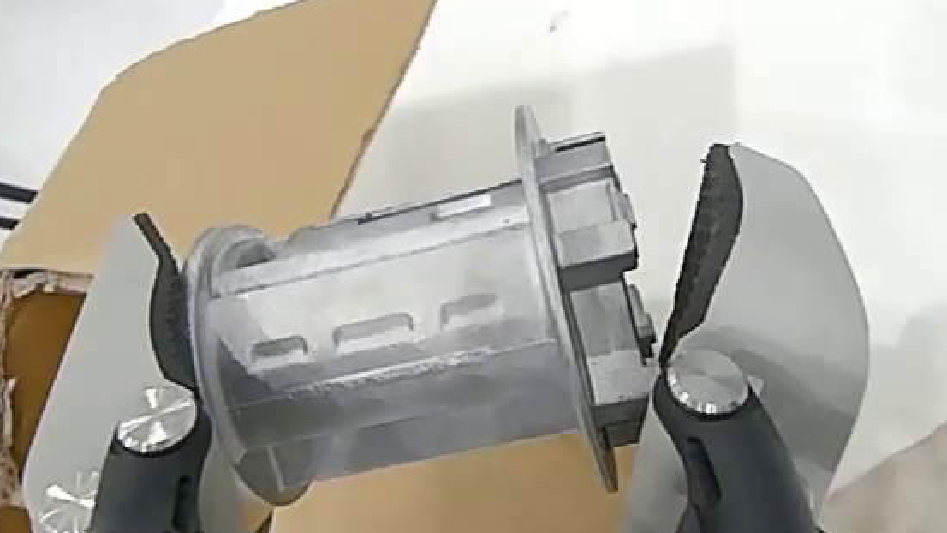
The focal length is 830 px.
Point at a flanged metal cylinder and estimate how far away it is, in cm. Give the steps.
Position in the image: (416, 353)
Edges: (191, 352), (629, 279)
Size in pixels = sqrt((629 - 191)^2 + (352 - 279)^2) = 444 px
Actual size: about 5.9 cm
Distance from the camera = focal length * actual size / size in pixels = 830 * 5.9 / 444 = 11.0 cm
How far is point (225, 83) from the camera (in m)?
0.322
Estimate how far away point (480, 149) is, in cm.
43.3
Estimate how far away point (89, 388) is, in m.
0.103
